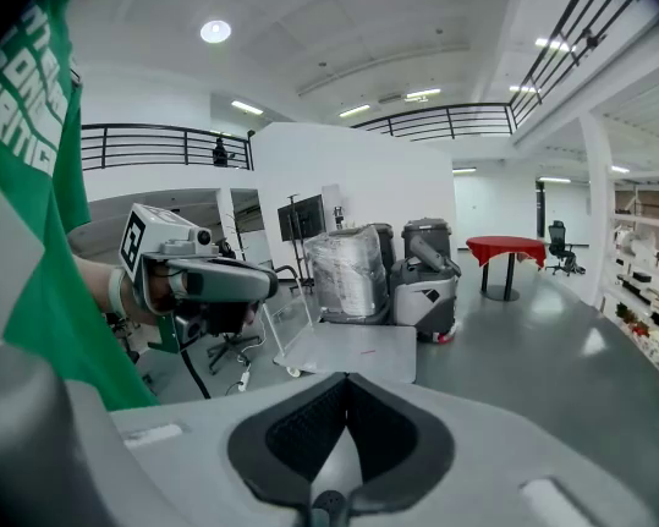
Report the depth value at the surface at [209, 308]. (Unit: metres) Leave out the unit.
0.20
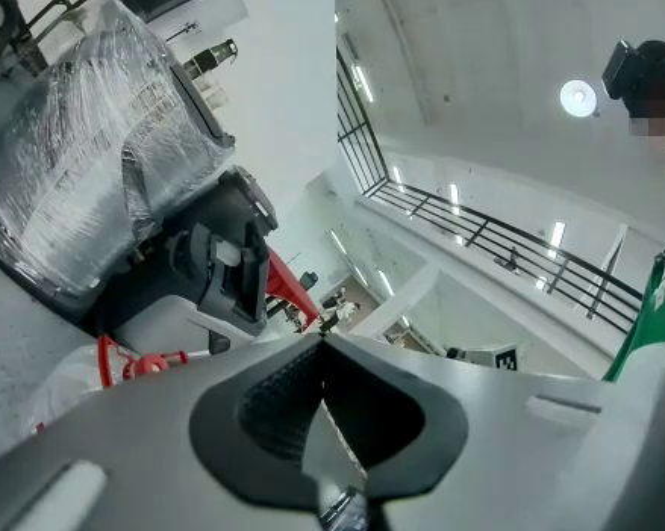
Report the depth value at the surface at [252, 94]. (Unit: metres) Leave out the unit.
1.69
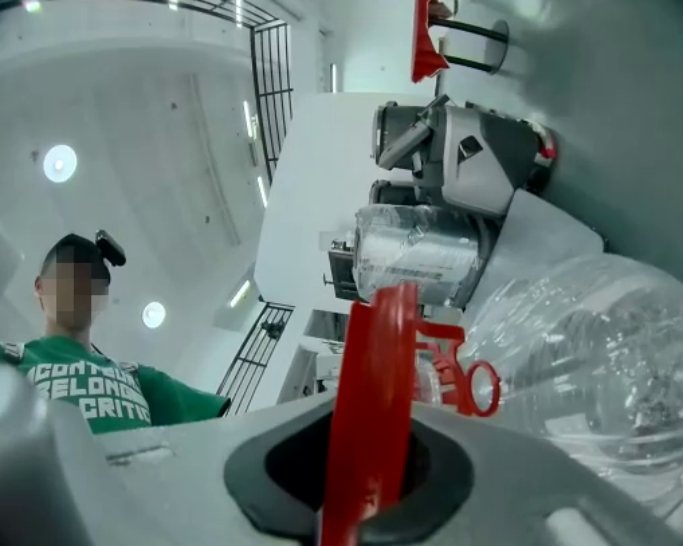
Report the depth value at the surface at [251, 144]. (Unit: metres) Leave out the unit.
6.29
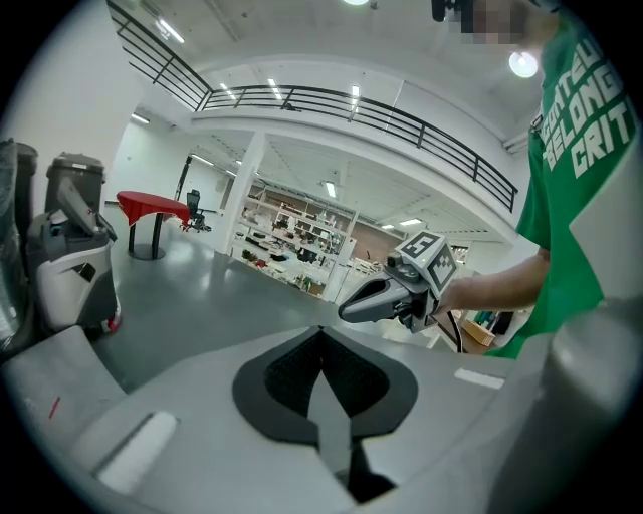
Report the depth value at the surface at [221, 259]. (Unit: metres) Leave out the unit.
2.39
